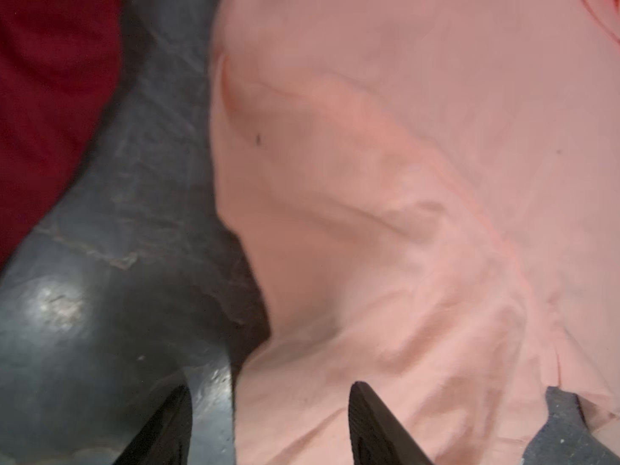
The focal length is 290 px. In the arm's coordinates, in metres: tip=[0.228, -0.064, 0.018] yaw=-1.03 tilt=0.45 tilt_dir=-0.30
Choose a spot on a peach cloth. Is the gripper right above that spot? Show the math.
Peach cloth: pixel (445, 149)
Spot straight below the gripper: (259, 387)
Gap right in the picture ≈ 0.073 m
Gap up in the picture ≈ 0.080 m
Picture right, in the arm's axes = (cos(yaw), sin(yaw)) = (cos(-1.03), sin(-1.03)) = (0.515, -0.857)
Picture up, in the arm's axes = (-sin(yaw), cos(yaw)) = (0.857, 0.515)
Move = gap right × picture right + gap up × picture up = 0.073 × (0.515, -0.857) + 0.080 × (0.857, 0.515) = (0.106, -0.021) m
New position = tip + move = (0.228, -0.064) + (0.106, -0.021) = (0.334, -0.085) m
Distance to move = √(0.106² + (-0.021)²) = 0.108 m
Lined up (within 0.02 m)? 0.108 ≥ 0.02, so no
